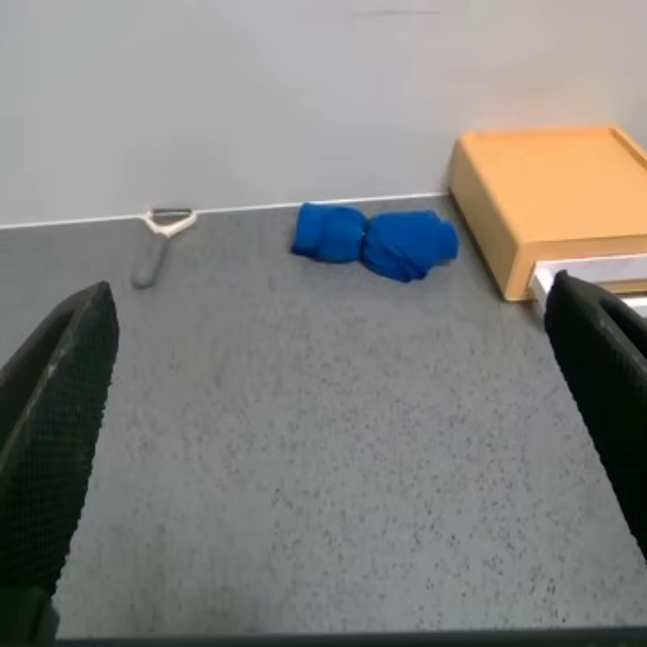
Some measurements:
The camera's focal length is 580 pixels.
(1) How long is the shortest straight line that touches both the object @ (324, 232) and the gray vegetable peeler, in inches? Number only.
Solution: 5
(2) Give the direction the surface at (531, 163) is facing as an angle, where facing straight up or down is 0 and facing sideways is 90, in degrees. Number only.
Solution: 1
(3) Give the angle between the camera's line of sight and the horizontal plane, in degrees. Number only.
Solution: 45
